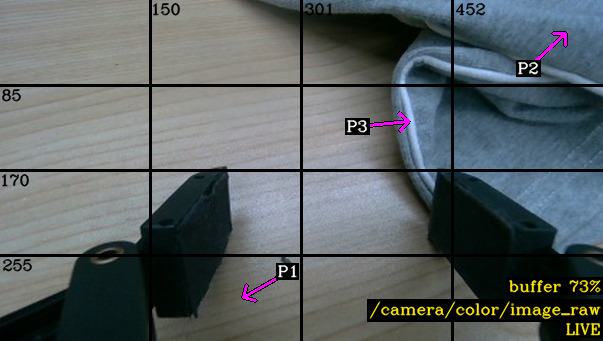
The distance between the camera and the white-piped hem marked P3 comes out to 11.0 centimeters.
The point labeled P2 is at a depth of 9.4 centimeters.
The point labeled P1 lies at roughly 9.5 centimeters from the camera.
